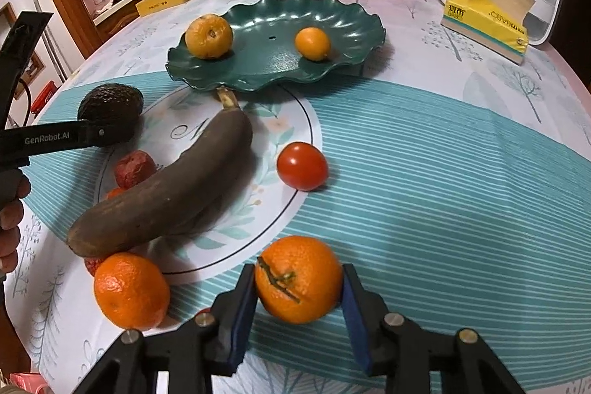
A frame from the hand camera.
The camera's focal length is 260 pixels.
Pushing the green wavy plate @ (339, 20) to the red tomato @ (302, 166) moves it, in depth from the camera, closer
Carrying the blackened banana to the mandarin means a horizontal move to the right in the frame.
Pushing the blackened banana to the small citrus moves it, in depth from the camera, farther
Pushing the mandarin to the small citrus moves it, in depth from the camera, farther
